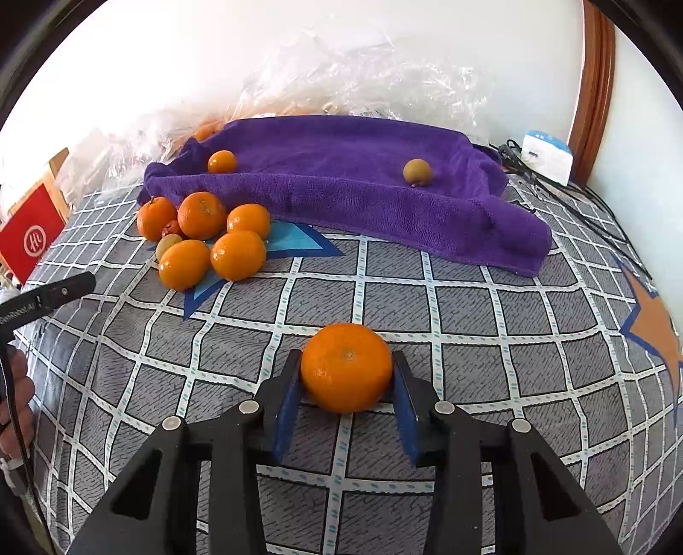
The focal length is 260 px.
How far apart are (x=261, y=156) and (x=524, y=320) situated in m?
0.325

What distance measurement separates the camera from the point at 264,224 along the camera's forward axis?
0.172m

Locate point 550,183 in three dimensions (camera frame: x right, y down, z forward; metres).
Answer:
(0.306, -0.161, 0.282)

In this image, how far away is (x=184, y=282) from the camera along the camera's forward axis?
0.146m

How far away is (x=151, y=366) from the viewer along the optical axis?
11.6cm

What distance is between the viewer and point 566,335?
0.404 ft

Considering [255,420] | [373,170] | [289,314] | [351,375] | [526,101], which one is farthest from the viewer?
[526,101]

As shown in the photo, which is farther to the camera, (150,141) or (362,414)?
(150,141)

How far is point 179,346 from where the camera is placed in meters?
0.126

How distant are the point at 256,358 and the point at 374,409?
0.063 meters

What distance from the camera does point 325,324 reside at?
0.139 meters

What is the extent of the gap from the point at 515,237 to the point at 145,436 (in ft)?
0.816

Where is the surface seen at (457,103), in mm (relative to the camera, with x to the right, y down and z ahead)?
(176, -299, 313)

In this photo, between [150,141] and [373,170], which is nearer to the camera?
[373,170]

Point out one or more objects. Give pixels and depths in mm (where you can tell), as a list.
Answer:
- mandarin (346, 366): 98 mm
- purple towel (363, 183): 165 mm
- small greenish-brown fruit (167, 244)
- round brownish fruit (417, 171): 216 mm
- red carton (29, 238)
- small orange (222, 161): 238 mm

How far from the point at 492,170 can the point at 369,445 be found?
0.786 ft

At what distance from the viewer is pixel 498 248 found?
15.6 centimetres

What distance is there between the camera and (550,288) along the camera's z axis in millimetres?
147
